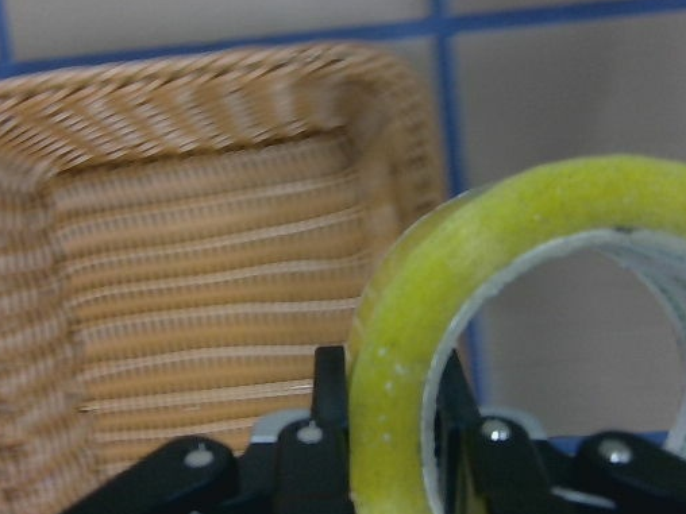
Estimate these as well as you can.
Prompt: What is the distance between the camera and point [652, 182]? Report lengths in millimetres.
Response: 128 mm

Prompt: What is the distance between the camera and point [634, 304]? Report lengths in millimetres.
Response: 357 mm

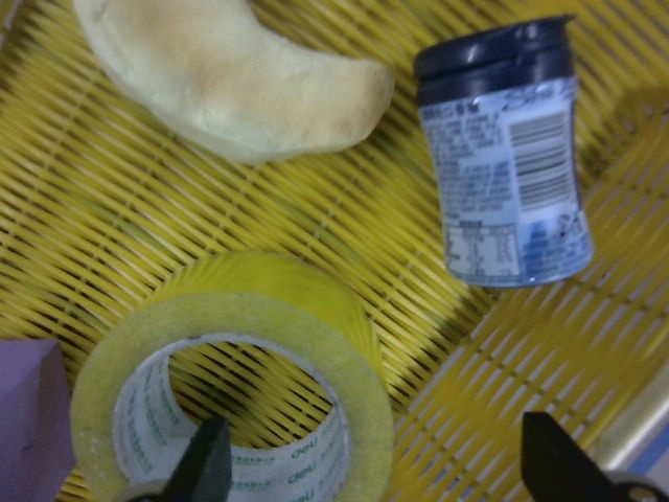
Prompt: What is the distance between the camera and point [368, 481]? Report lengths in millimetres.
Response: 171 mm

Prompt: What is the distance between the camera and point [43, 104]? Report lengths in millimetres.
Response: 184 mm

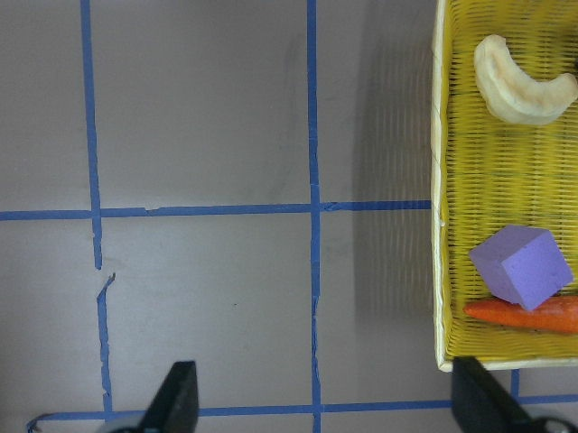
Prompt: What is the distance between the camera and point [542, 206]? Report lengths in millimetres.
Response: 471 mm

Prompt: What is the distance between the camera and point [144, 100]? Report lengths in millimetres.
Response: 459 mm

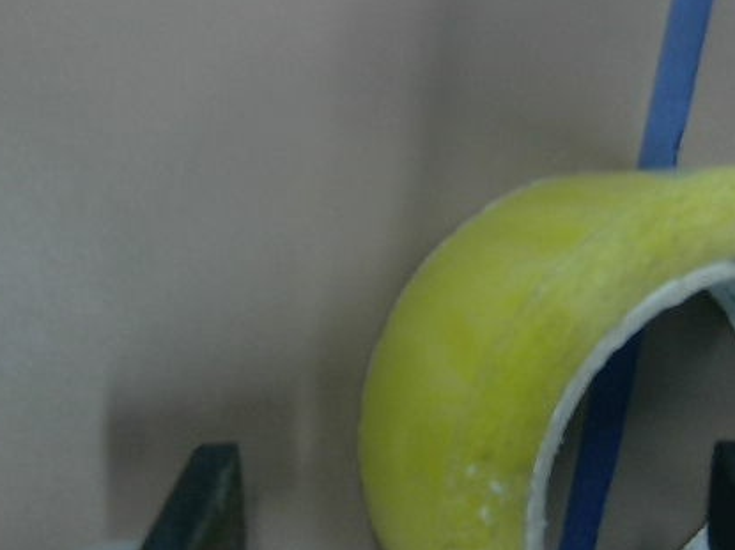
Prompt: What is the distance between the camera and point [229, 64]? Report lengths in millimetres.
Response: 155 mm

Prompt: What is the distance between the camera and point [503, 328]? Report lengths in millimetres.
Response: 124 mm

